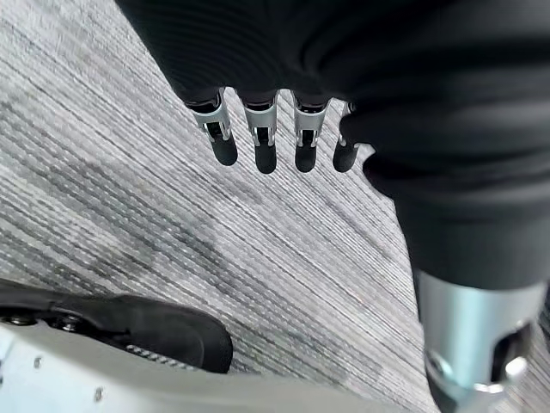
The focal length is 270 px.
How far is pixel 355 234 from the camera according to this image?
0.402 meters

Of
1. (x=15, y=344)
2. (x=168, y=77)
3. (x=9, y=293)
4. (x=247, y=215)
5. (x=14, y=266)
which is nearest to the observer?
(x=168, y=77)

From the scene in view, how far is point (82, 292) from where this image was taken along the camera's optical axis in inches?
8.96

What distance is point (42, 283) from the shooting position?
215 millimetres

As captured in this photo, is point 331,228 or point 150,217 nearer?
point 150,217

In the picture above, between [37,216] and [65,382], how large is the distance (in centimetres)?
15.3

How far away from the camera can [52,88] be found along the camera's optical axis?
236 millimetres

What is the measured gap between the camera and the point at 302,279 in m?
0.344

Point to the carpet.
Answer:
(284, 250)

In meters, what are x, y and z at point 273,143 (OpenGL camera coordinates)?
(-0.005, 0.049, -0.167)

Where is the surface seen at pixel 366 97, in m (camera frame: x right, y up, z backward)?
(0.017, 0.025, -0.055)

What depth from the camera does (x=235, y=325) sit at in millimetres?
291

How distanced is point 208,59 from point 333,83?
0.125 feet

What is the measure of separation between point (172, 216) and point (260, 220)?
100 millimetres

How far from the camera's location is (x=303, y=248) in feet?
1.155

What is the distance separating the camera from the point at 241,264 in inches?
12.00

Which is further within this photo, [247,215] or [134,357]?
[247,215]

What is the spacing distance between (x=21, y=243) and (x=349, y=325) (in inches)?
14.24
